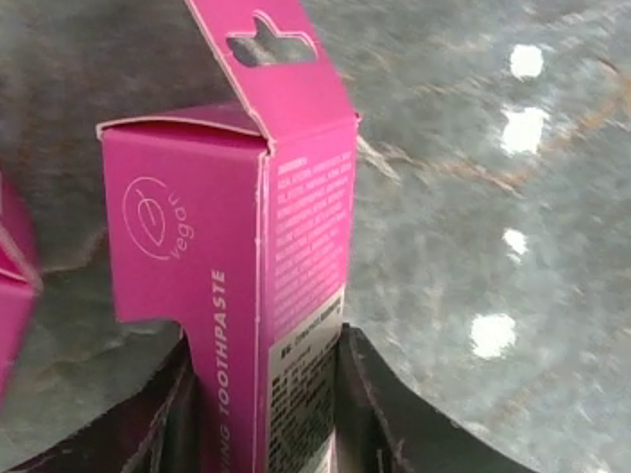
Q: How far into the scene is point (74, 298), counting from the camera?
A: 0.143 metres.
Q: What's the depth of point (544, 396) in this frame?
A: 0.195 metres.
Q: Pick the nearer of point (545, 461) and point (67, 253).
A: Point (67, 253).
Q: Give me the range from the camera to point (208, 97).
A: 0.140 metres.
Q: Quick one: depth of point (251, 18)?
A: 0.106 metres.
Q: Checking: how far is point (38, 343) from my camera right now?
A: 0.143 metres.
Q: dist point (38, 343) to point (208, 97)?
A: 0.062 metres.
